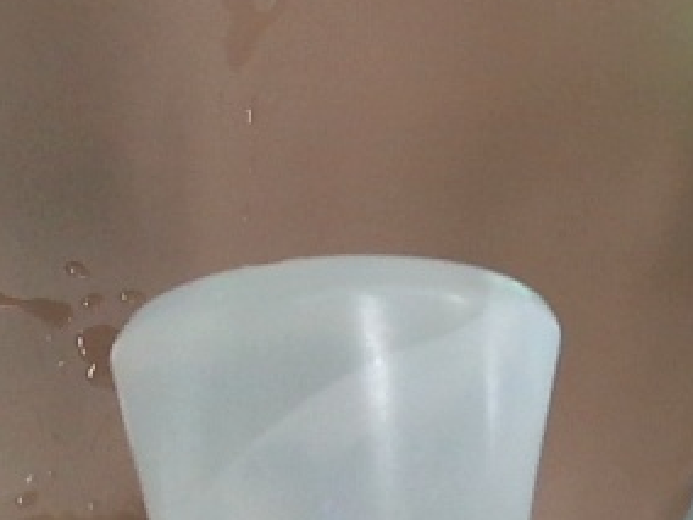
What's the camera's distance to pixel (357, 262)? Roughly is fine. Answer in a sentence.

The camera is 15 cm from pixel (357, 262).

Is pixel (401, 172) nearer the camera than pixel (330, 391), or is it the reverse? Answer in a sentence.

It's pixel (330, 391).

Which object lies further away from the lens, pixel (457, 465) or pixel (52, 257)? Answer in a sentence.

I'd go with pixel (52, 257).

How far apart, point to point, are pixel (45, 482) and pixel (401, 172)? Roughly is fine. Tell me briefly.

Around 27 cm, point to point.

